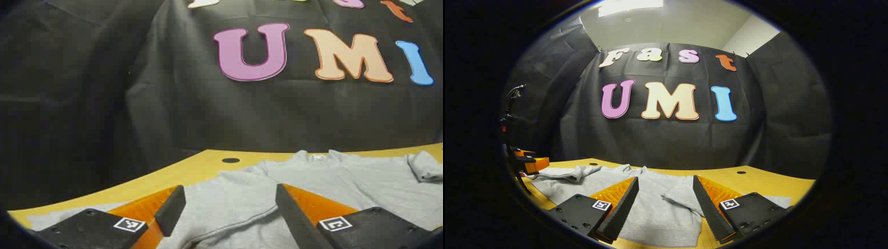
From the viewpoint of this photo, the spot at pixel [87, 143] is 0.556m away.
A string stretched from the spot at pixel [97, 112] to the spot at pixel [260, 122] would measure 0.662m.
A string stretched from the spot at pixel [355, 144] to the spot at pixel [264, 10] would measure 0.784m.
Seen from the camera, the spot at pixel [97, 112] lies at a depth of 0.606m.
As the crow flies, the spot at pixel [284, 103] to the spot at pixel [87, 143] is 0.790m.
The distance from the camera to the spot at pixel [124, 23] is 0.619m.
